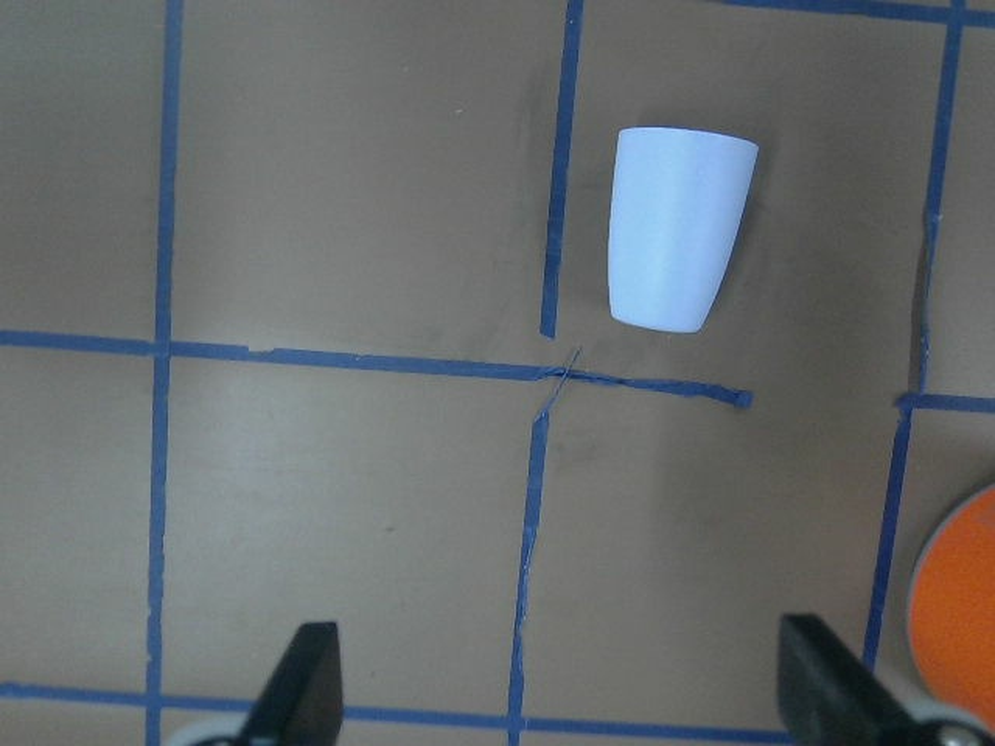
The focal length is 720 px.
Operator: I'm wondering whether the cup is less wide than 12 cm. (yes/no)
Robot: Yes
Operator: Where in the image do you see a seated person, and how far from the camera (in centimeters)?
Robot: Not visible
